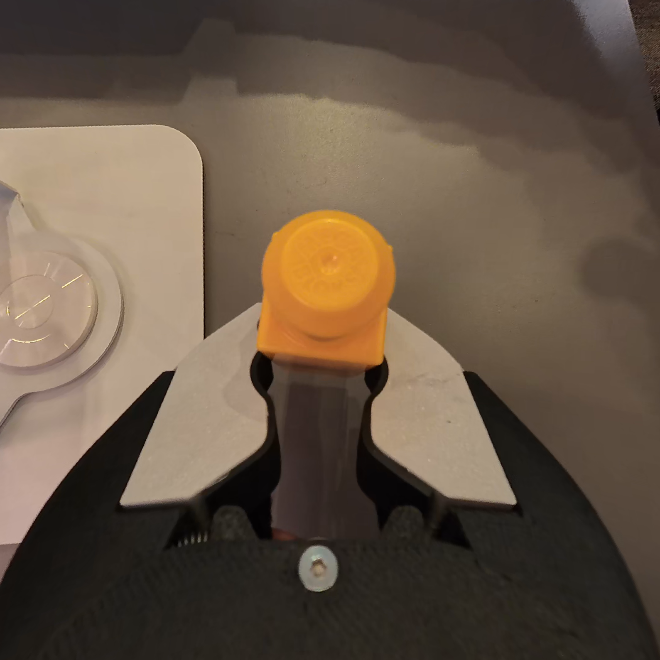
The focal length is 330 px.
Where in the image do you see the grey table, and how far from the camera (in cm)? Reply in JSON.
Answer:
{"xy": [440, 131], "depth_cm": 21.8}

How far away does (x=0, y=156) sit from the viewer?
192 mm

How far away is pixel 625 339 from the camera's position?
0.20 meters

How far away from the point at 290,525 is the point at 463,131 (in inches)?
10.04

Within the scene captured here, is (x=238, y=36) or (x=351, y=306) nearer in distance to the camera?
(x=351, y=306)

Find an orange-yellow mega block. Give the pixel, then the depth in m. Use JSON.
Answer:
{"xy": [325, 281], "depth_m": 0.070}

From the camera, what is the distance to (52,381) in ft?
0.54

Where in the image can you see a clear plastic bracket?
[39, 307]

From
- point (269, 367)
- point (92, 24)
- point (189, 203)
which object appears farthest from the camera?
point (92, 24)

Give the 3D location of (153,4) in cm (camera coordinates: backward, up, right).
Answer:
(-22.2, 21.6, -11.7)

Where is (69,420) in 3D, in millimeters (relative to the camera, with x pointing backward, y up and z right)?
(-167, -46, -134)

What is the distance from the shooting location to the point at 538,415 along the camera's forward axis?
0.19m

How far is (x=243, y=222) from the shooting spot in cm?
19.8

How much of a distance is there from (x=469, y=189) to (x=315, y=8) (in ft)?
0.54

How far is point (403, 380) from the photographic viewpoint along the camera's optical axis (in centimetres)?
8.9

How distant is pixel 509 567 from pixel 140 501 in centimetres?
6.4

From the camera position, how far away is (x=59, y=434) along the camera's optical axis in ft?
0.54

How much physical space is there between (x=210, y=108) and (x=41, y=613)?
0.807 ft

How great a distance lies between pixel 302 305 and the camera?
6.9 centimetres

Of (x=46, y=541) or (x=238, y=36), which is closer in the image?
(x=46, y=541)

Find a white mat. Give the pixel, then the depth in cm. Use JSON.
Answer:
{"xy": [95, 195], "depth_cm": 19.1}
